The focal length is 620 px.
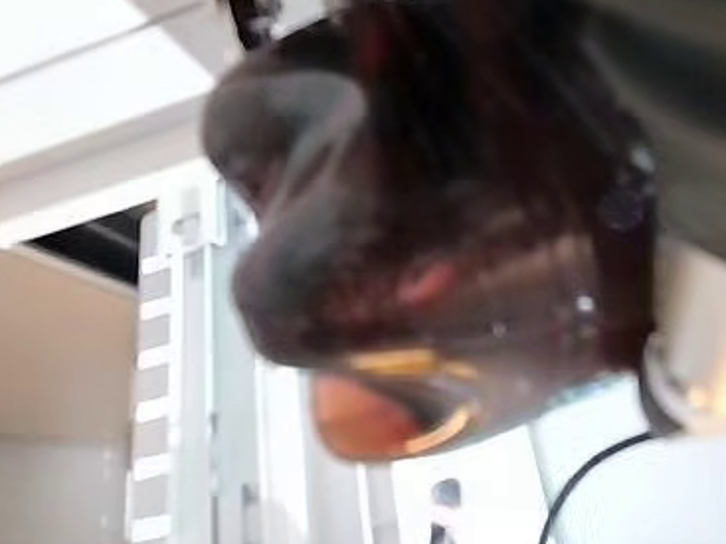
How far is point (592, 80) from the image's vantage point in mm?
95

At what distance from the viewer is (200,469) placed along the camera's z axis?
0.307 meters

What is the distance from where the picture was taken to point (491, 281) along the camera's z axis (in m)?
0.092

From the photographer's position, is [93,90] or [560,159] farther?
[93,90]

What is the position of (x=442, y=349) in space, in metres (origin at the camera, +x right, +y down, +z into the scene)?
(0.012, 0.011, 0.092)

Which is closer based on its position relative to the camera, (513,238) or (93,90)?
(513,238)

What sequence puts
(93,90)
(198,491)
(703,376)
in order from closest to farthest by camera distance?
(703,376), (93,90), (198,491)

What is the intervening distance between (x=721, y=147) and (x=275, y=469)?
26.4cm

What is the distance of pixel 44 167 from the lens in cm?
28.0

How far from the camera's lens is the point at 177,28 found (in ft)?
0.744

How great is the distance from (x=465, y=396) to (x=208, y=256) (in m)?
0.304

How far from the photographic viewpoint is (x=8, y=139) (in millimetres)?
264

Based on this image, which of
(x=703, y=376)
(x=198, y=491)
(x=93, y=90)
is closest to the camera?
(x=703, y=376)

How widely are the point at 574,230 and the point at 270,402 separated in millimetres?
243

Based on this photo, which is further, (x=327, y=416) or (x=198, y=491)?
(x=198, y=491)

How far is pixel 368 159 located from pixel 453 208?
16 mm

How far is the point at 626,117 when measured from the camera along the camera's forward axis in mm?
92

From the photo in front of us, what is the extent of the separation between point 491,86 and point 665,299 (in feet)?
0.141

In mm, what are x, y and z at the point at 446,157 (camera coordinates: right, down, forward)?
(13, -18, 97)

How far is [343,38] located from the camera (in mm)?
103

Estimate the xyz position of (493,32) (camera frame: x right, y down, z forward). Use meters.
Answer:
(0.021, -0.039, 0.098)

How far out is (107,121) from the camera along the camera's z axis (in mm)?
262
